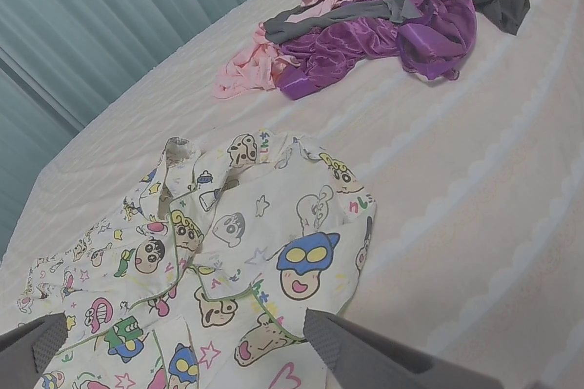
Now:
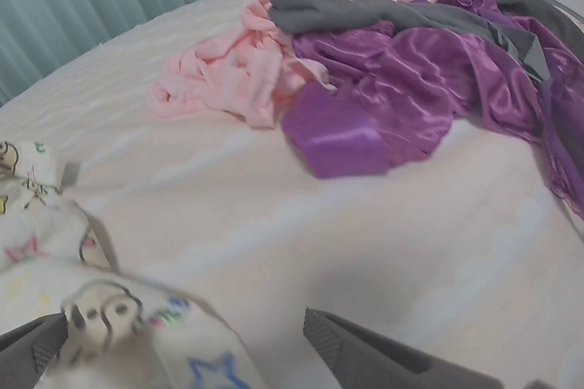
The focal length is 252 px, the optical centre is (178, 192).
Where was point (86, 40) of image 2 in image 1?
[136, 65]
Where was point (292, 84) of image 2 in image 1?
[280, 68]
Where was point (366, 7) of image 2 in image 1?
[304, 24]
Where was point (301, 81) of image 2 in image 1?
[284, 65]
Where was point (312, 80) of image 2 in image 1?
[288, 64]
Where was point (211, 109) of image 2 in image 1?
[248, 88]
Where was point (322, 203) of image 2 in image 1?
[295, 107]
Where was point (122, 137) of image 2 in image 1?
[205, 112]
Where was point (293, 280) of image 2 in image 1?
[286, 129]
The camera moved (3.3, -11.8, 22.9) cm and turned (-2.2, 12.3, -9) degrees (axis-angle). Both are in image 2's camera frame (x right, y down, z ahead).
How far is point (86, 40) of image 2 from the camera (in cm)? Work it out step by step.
Same point in image 1: (136, 65)
Lens distortion: too large to triangulate
Depth by eye ≈ 107.1 cm
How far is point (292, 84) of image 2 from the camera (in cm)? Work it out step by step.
Same point in image 1: (280, 68)
Lens distortion: too large to triangulate
Depth by eye ≈ 16.2 cm
